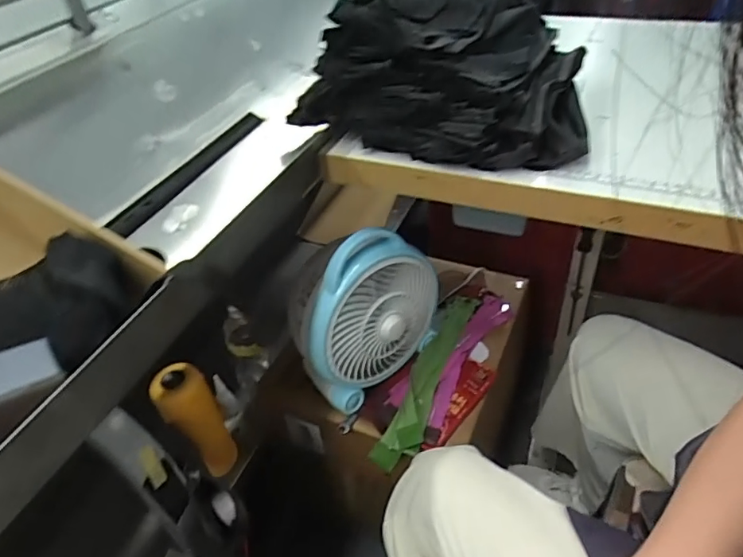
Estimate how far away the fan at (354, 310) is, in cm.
72.0
